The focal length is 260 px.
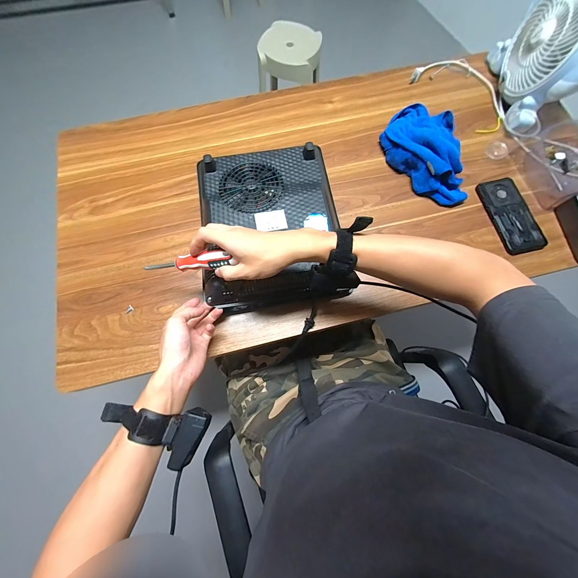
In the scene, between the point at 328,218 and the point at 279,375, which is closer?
the point at 328,218

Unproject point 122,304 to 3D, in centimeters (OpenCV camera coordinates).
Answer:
(-31.7, 3.0, 50.1)

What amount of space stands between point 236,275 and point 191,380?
0.519 ft

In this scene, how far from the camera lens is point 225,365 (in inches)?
26.80

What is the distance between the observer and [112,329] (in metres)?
0.490

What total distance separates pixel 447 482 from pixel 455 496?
1.2 centimetres

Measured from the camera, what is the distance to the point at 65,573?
0.256 metres

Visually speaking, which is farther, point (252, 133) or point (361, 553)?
point (252, 133)

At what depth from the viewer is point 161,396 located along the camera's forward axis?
0.336m

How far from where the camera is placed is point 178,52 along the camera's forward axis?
6.831 feet

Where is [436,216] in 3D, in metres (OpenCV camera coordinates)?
(0.313, -0.153, 0.558)

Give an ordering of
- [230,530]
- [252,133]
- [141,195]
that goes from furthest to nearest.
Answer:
[252,133] > [141,195] > [230,530]

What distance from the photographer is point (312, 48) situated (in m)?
1.170

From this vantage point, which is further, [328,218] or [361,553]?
[328,218]

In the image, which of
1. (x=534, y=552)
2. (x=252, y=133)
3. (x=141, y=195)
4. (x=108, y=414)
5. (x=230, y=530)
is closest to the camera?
(x=534, y=552)

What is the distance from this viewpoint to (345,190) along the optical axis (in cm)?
57.7

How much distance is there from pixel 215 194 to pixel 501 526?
55.5 centimetres

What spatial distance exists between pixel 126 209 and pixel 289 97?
470mm

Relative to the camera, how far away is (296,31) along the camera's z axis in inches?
46.94

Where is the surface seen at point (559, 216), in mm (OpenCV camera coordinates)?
(573, -154, 559)

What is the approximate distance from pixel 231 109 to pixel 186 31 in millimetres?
2111

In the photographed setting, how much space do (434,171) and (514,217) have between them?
0.196m

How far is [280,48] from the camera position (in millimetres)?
1164
